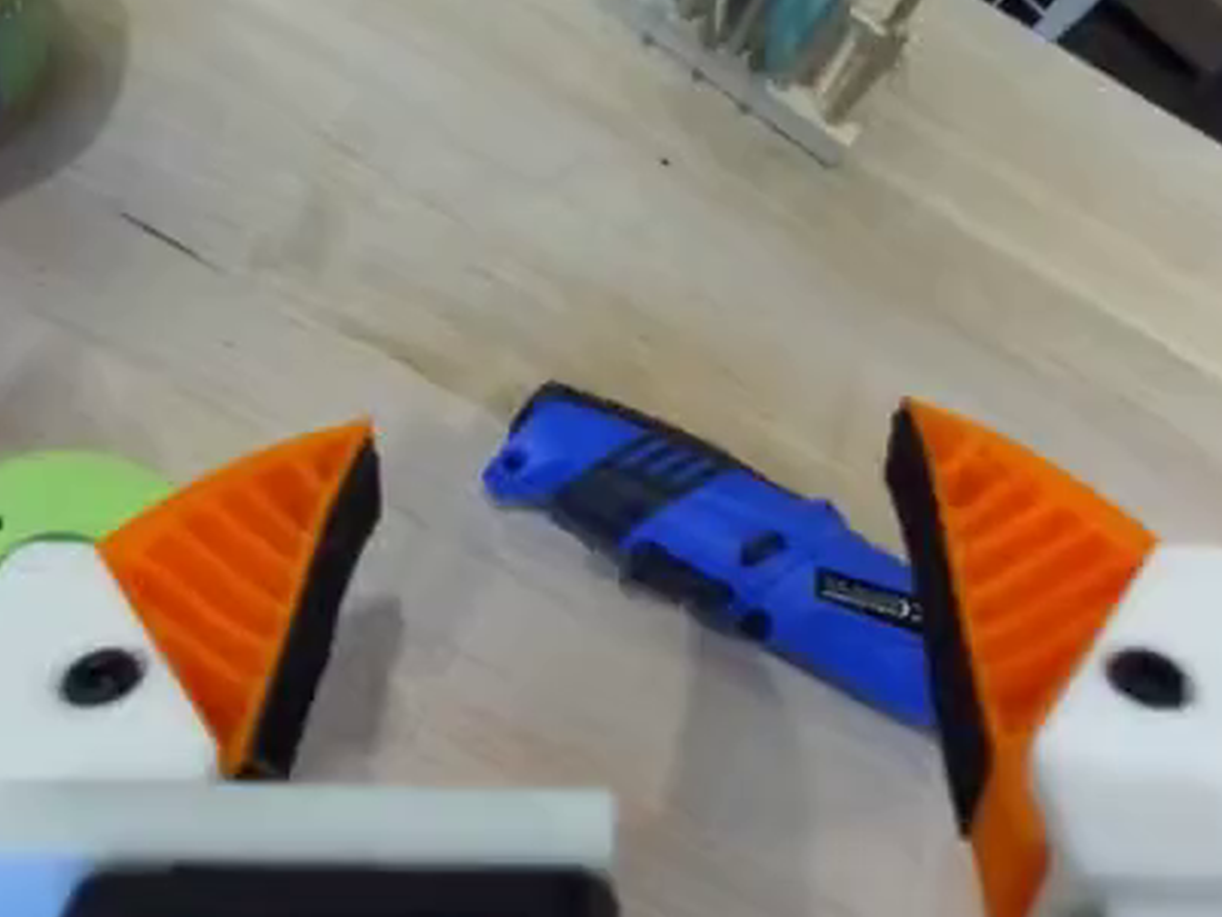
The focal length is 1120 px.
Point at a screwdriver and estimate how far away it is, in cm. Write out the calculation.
Pixel: (717, 549)
Opposite edges: (701, 617), (771, 482)
Span in pixels = √((771 - 701)² + (617 - 482)²) = 152 px
Actual span ≈ 4.9 cm
Depth = focal length · actual span / span in pixels = 1120 · 4.9 / 152 = 36.1 cm
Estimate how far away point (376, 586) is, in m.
0.353
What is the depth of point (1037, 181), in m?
0.506
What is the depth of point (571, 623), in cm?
36.8
